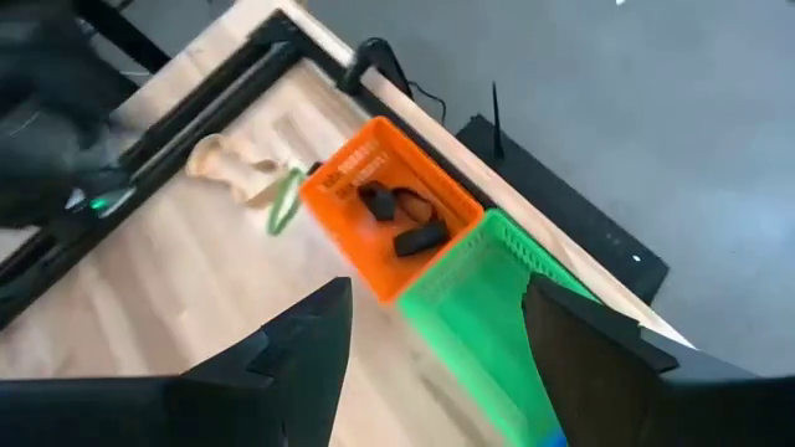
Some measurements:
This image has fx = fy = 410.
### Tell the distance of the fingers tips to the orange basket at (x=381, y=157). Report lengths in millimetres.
That's about 332mm.

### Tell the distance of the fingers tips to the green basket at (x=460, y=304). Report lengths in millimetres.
That's about 270mm.

